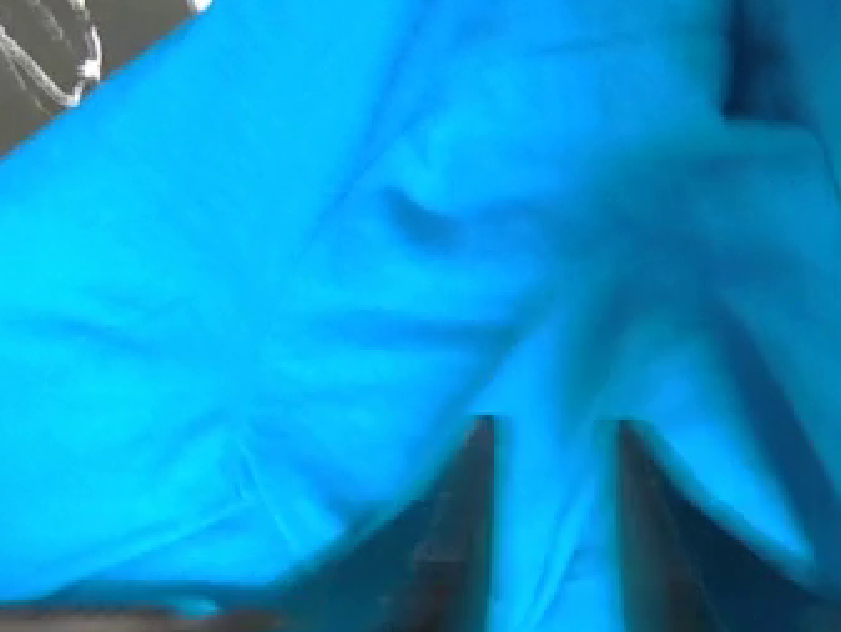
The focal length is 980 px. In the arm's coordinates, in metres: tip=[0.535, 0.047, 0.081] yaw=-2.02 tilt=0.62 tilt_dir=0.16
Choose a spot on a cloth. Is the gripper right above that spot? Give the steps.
Cloth: at (607, 111)
Where the gripper would land: (664, 308)
Gap right in the image ~ -0.009 m
Gap up in the image ~ 0.040 m
Image right, in the arm's axes = (cos(yaw), sin(yaw)) = (cos(-2.02), sin(-2.02)) = (-0.434, -0.901)
Image up, in the arm's axes = (-sin(yaw), cos(yaw)) = (0.901, -0.434)
Move = gap right * image right + gap up * image up = -0.009 * (-0.434, -0.901) + 0.040 * (0.901, -0.434) = (0.040, -0.009) m
Goal = tip + move = (0.535, 0.047) + (0.040, -0.009) = (0.575, 0.038) m
Length of the move = sqrt(0.040**2 + (-0.009)**2) = 0.041 m
Lined up (within 0.02 m)? 0.041 >= 0.02, so no
